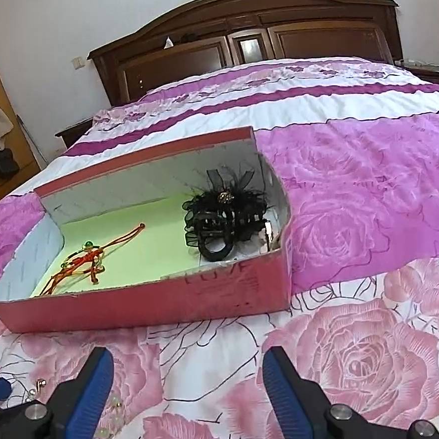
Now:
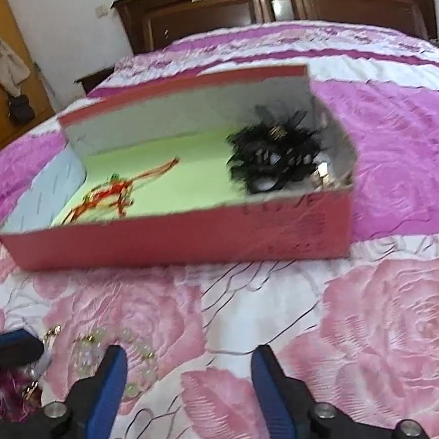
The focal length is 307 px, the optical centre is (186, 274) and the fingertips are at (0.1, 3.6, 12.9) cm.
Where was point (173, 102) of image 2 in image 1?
[134, 173]
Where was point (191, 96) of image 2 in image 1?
[150, 166]
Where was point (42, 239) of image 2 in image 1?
[26, 307]
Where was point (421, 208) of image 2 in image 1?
[361, 252]
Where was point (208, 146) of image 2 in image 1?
[170, 211]
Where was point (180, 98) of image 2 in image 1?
[140, 168]
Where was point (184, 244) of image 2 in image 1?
[144, 309]
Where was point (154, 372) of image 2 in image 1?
[122, 419]
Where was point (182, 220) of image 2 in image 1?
[141, 289]
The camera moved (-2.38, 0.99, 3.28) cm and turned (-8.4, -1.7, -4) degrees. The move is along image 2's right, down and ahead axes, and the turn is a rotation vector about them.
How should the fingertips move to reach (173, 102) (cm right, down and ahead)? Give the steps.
In image 1: (134, 173)
Lens distortion: large, but it has little effect on this depth
With the camera's turn undone = (134, 173) rotated by (8.4, 1.7, 4) degrees = (150, 117)
Parallax in x = 150 - 173 = -23 px
Pixels from centre = 150 - 186 = -36 px
Depth = (focal length * move right - pixels from centre * move ahead) / parallax = (307 * (-2.38) - (-36) * 3.28) / (-23) = (-730.66 - (-118.08)) / (-23) = -612.58 / (-23) = 26.6 cm
Right of the camera ≈ -1.2 cm
Down from the camera ≈ -16.8 cm
Offset = (right, down, depth) - fingertips = (-1.2, -16.8, 26.6) - (0.1, 3.6, 12.9) = (-1.3, -20.4, 13.7) cm
Would closing now pinch that exact spot? no
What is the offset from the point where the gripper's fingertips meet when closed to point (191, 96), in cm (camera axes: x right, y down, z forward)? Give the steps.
In image 1: (150, 166)
Lens distortion: too large to triangulate
Depth ≈ 25.6 cm
Right of the camera ≈ 0.5 cm
Down from the camera ≈ -17.0 cm
Offset = (right, down, depth) - fingertips = (0.5, -17.0, 25.6) - (0.1, 3.6, 12.9) = (0.4, -20.6, 12.7) cm
Would closing now pinch that exact spot? no
